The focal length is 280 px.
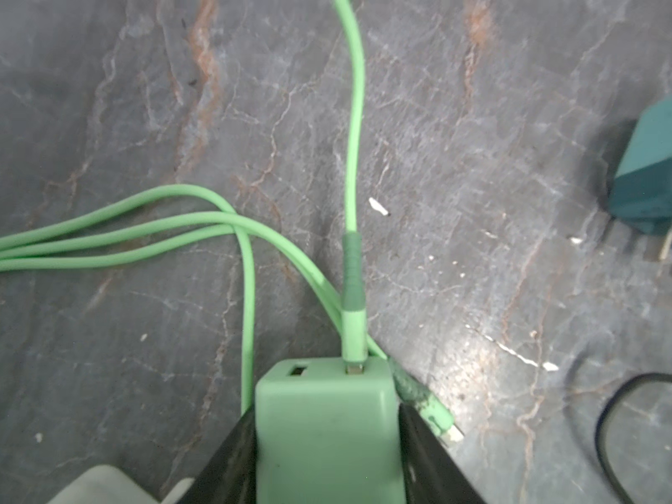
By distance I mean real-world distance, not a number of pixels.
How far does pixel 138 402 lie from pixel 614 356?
183 millimetres

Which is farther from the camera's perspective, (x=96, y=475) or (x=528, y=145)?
(x=528, y=145)

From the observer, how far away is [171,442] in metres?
0.099

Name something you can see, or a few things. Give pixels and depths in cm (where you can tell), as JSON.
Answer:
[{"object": "light green rubbery cable", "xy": [353, 130]}, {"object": "dark grey marbled tabletop", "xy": [499, 130], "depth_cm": 11.7}, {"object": "thin black cord", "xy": [654, 378]}]

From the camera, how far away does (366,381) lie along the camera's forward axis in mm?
77

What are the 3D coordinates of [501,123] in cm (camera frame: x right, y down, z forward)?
(6.8, -4.9, 11.7)

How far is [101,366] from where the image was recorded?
0.326 ft

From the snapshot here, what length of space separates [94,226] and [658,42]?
0.795ft

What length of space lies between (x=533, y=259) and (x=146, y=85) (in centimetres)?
16.4

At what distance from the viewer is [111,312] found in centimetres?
10.1

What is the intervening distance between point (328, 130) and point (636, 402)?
0.519 ft

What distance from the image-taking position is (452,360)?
10.8cm

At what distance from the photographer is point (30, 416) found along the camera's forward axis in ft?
0.316

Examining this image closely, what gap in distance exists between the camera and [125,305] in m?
0.102

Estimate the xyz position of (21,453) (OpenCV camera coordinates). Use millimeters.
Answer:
(-110, 66, 95)

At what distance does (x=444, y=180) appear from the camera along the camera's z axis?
0.373 ft
